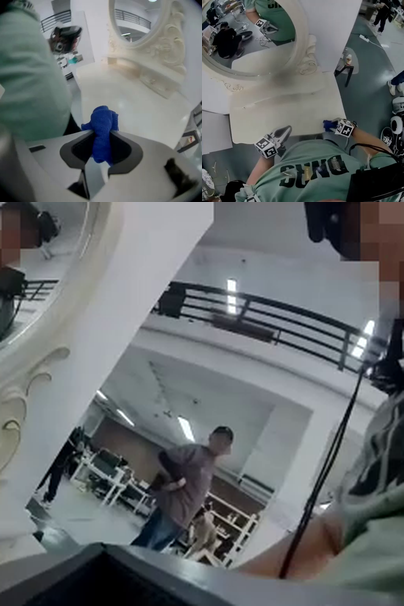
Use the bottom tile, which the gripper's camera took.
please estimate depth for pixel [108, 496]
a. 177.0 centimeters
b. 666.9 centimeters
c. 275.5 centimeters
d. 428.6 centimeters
d.
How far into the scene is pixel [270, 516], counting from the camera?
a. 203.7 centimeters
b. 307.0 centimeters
a.
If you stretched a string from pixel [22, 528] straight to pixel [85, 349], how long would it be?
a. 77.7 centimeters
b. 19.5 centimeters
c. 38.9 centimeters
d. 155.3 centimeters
c.
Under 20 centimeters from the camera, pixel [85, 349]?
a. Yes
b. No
b.
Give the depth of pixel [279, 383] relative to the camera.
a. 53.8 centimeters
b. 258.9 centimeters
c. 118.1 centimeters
b.
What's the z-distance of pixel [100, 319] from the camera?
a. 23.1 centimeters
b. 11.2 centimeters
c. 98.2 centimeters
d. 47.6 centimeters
d.
